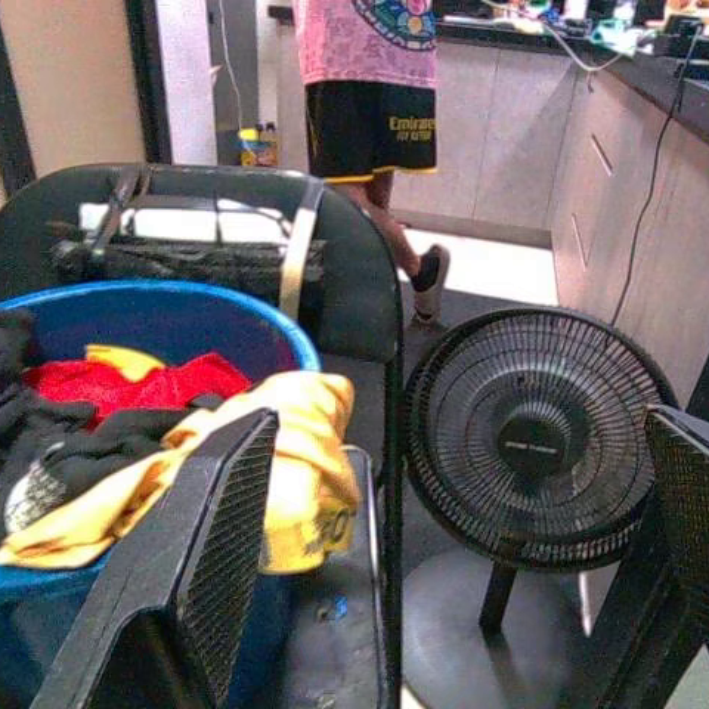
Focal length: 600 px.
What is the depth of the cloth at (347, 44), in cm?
131.2
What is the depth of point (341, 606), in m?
0.583
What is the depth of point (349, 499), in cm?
38.3
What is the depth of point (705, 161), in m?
0.752
